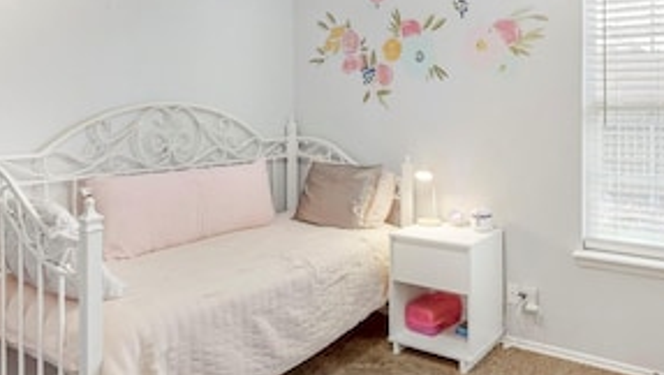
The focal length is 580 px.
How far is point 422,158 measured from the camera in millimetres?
3295

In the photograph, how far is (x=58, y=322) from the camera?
194 centimetres

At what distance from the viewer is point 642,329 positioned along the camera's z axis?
2.67 meters

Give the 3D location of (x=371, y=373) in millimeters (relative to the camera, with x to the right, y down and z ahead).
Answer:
(197, 855, 2808)

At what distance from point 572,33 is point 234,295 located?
196 cm

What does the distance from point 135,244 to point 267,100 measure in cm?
138

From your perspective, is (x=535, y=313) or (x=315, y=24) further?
(x=315, y=24)

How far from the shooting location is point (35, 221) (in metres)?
1.99

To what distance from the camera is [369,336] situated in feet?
10.6

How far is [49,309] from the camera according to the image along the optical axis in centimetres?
206

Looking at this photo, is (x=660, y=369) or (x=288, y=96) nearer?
(x=660, y=369)

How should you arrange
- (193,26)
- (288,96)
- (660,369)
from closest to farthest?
(660,369) < (193,26) < (288,96)

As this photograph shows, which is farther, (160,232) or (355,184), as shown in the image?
(355,184)

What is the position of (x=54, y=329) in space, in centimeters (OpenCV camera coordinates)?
(-89, 45, 198)

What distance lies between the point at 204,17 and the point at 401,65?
45.8 inches

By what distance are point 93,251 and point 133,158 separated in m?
1.29

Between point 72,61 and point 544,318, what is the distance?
261 cm

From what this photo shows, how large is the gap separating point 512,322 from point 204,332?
67.3 inches

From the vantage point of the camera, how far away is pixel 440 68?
10.3 ft

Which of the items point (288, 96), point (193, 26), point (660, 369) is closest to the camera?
point (660, 369)

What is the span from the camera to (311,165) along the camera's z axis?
11.7 ft

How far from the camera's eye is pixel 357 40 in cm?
348

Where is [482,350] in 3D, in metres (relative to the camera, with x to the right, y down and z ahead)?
(0.75, 0.78, 2.89)
